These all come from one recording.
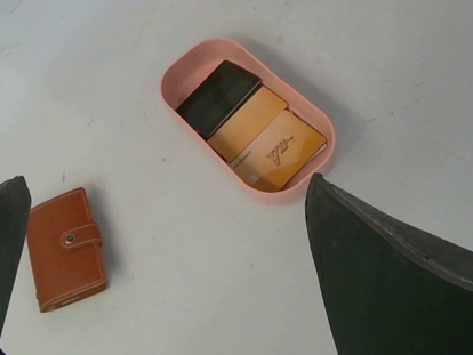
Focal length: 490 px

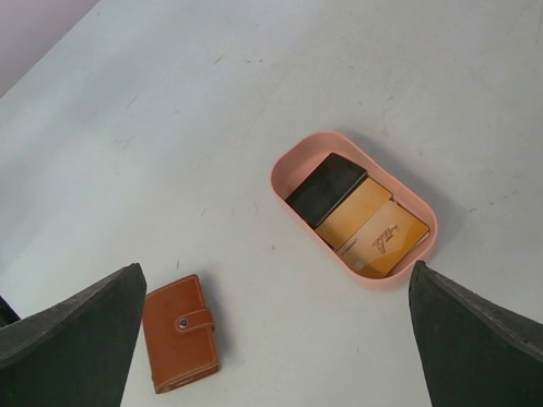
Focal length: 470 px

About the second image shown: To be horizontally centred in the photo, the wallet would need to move right.
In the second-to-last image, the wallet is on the left.
